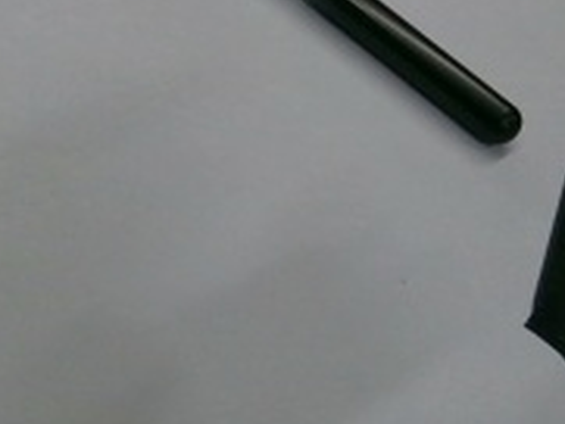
[INFO] depth to the point at <547, 138>: 20.1cm
[INFO] the point at <485, 400> z-depth: 16.0cm
[INFO] more distant: the point at <504, 116> or the point at <188, 288>: the point at <504, 116>
[INFO] the point at <323, 403> camera range: 15.2cm
